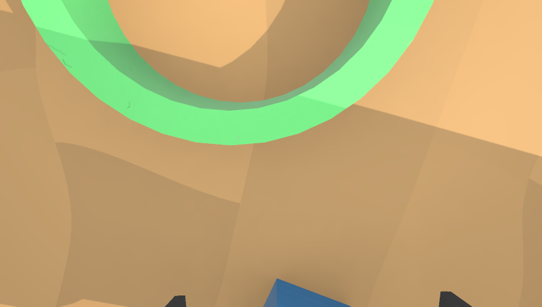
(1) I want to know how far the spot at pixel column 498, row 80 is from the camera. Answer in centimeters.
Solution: 9.4
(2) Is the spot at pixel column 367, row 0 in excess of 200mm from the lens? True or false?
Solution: False
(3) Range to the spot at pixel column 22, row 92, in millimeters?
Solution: 97
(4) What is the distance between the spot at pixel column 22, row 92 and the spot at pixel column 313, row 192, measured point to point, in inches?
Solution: 3.7
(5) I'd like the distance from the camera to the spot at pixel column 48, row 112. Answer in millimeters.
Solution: 98
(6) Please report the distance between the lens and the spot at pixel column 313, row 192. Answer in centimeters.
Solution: 10.3
